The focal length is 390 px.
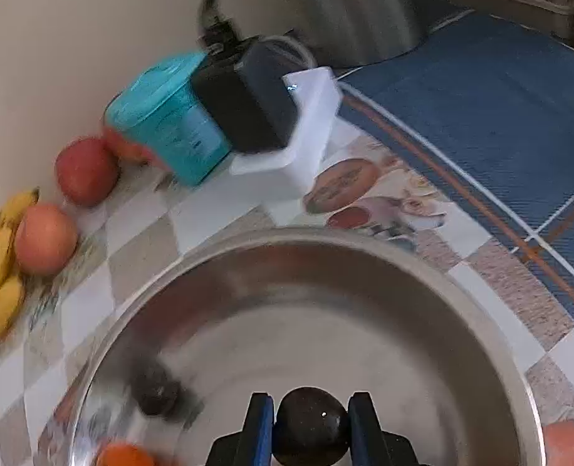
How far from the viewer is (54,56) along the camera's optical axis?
35.5 centimetres

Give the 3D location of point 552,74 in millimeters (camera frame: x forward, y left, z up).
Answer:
(231, -200, 136)

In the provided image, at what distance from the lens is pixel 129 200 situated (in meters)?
0.352

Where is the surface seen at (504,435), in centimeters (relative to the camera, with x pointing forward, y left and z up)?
(10.3, -7.5, -6.6)

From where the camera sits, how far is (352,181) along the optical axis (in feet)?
0.788

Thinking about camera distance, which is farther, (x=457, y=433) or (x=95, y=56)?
(x=95, y=56)

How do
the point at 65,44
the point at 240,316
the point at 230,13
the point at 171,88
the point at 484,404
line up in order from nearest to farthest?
the point at 484,404 → the point at 240,316 → the point at 171,88 → the point at 65,44 → the point at 230,13

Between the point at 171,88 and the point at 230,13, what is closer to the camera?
the point at 171,88

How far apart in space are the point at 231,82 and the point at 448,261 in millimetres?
148

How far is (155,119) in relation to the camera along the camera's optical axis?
10.22 inches

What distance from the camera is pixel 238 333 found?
205mm

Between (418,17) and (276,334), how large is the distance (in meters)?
0.314

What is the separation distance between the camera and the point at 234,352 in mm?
200

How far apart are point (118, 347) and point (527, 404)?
0.677 ft

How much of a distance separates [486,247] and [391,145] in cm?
10.0

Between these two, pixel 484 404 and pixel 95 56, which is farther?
pixel 95 56

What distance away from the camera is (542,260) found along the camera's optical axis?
157 millimetres

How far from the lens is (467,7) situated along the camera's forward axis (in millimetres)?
337

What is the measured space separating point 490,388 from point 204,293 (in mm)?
153

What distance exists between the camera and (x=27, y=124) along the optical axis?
381 millimetres

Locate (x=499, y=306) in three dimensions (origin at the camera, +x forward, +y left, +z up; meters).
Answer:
(0.154, -0.097, -0.030)

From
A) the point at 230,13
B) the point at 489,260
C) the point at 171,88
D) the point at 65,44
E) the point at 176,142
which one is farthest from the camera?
the point at 230,13

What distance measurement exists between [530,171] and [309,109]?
14.9 centimetres
